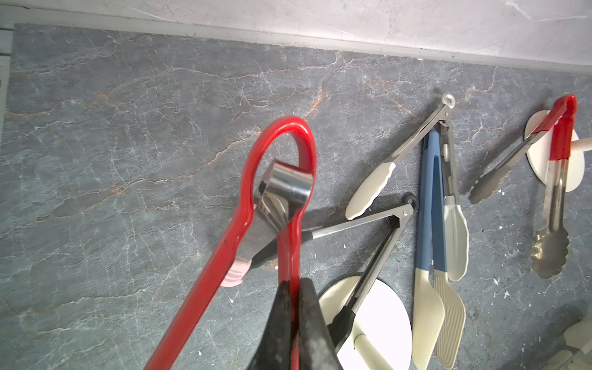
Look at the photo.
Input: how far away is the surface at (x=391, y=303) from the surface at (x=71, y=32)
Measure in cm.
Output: About 47.3 centimeters apart.
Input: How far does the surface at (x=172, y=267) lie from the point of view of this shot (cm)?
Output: I'd say 21.5 centimeters.
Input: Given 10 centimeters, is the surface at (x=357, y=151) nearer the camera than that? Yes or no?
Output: No.
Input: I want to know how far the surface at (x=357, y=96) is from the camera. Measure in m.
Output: 0.295 meters.
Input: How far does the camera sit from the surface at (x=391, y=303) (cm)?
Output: I'd say 25.8 centimeters.
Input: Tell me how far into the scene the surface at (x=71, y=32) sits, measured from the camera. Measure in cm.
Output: It's 22.8 centimeters away.
